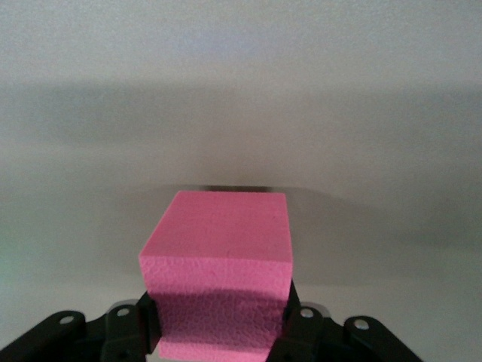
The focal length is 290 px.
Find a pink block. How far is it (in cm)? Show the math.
Position in the image: (216, 258)
Edge pixels: (143, 276), (291, 276)
Apparent size = 291 - 143 = 148 px
Actual size ~ 6.0 cm
Depth = focal length * actual size / apparent size = 290 * 6.0 / 148 = 11.8 cm
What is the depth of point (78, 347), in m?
0.10
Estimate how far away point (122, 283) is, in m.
0.22
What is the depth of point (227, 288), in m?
0.12
